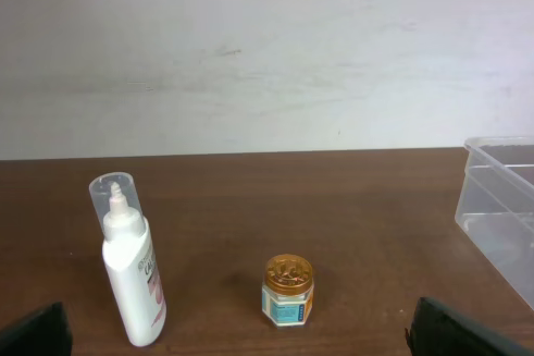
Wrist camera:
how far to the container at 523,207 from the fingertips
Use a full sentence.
Distance from the claw tips to the container at 523,207 is estimated at 0.324 m.
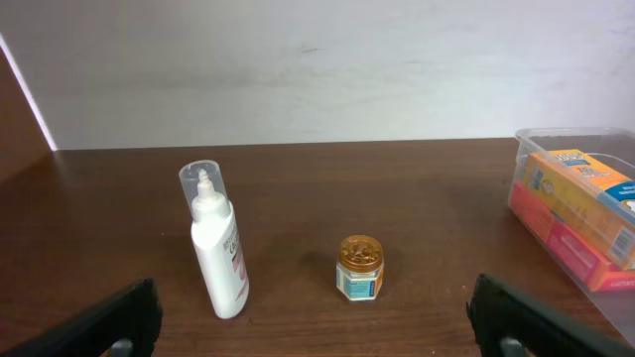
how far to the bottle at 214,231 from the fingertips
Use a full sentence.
Distance from the claw tips to the bottle at 214,231 is estimated at 0.164 m.
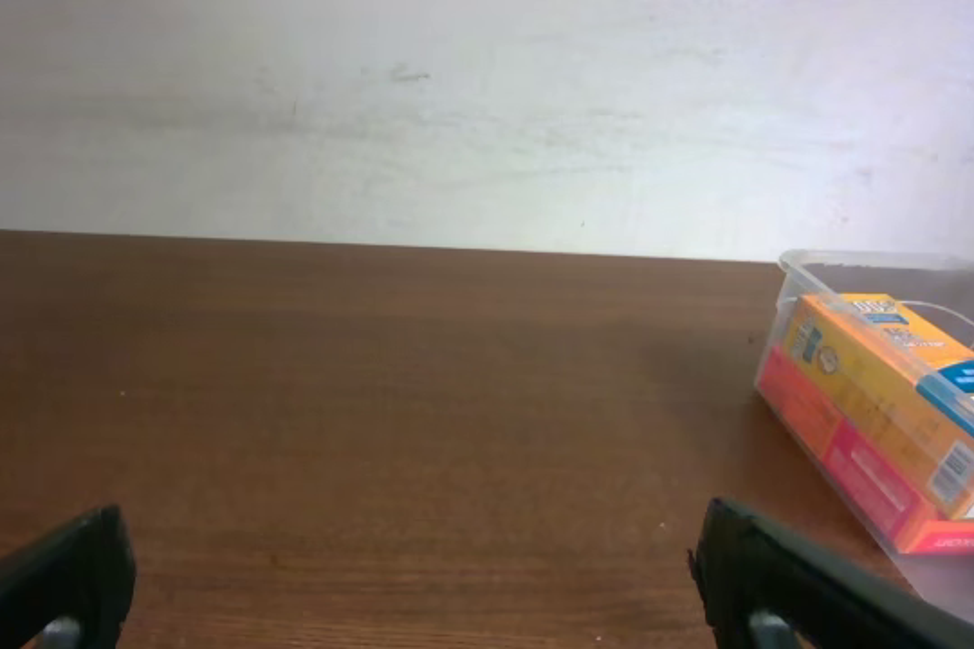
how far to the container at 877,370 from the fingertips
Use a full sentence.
Distance from the claw tips to the container at 877,370 is estimated at 0.325 m.
